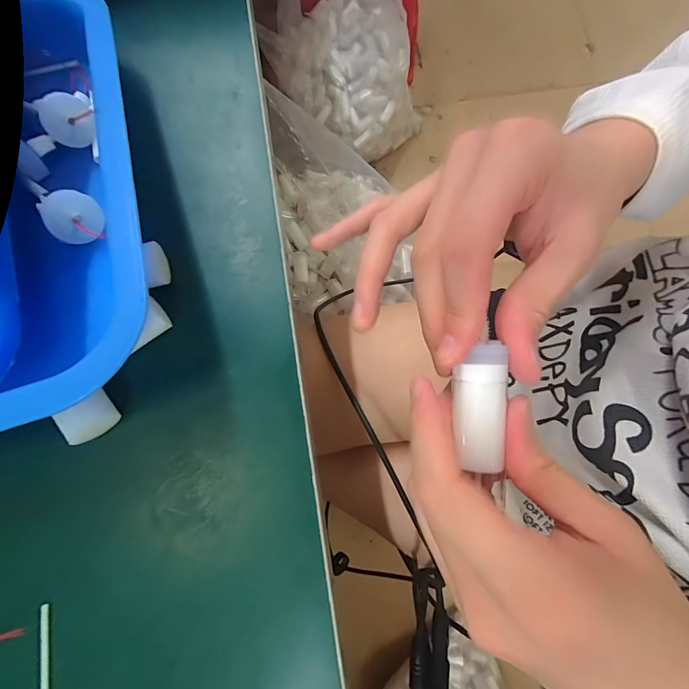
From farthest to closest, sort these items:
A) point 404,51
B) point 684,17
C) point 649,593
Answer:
point 684,17 → point 404,51 → point 649,593

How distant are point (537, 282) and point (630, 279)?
8.42 inches

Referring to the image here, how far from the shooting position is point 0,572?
0.532ft

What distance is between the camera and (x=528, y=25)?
1.150 meters

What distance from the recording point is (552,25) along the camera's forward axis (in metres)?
1.141

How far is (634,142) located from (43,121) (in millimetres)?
264

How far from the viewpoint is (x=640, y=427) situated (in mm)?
248

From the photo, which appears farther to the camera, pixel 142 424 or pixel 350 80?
pixel 350 80

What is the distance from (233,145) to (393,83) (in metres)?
0.730

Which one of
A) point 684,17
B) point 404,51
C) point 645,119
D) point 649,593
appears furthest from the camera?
point 684,17

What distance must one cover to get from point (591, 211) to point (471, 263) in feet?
0.185

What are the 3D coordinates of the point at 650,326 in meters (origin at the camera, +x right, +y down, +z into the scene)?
(0.222, -0.013, 0.266)

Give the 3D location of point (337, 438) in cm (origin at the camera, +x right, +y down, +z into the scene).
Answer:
(-0.7, 8.9, 34.7)

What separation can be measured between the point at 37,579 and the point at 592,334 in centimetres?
38.2

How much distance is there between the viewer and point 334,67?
0.772 metres

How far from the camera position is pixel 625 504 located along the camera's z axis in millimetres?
245

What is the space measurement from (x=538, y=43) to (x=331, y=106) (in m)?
0.857

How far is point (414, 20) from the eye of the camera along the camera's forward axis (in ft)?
2.966

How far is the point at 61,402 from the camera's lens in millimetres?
116

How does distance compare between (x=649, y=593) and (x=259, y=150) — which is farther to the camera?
(x=259, y=150)

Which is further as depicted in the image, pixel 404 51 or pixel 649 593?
pixel 404 51

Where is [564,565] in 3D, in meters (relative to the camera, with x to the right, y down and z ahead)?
(0.060, 0.061, 0.100)

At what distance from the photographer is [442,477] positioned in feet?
0.376
